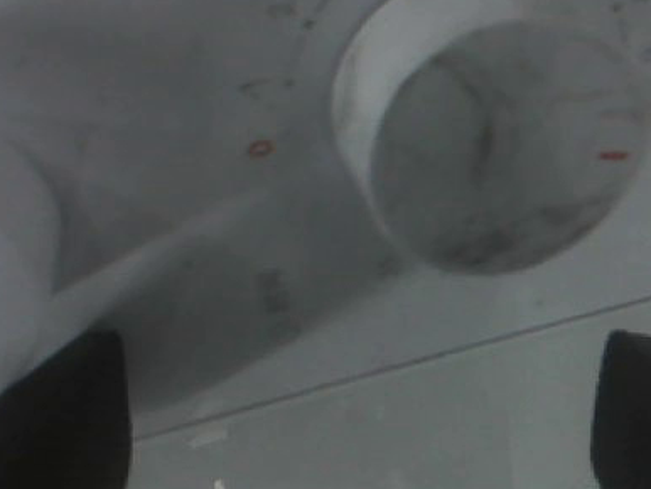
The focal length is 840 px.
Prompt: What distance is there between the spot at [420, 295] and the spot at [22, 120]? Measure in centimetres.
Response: That's roughly 6.3 cm.

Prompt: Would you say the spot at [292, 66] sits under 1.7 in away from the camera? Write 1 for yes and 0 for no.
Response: 0

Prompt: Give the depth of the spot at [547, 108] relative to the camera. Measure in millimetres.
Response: I'd estimate 98 mm.

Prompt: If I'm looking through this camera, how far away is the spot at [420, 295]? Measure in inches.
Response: Estimated at 5.2 in.

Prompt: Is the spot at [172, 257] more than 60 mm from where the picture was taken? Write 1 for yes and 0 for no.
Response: 1

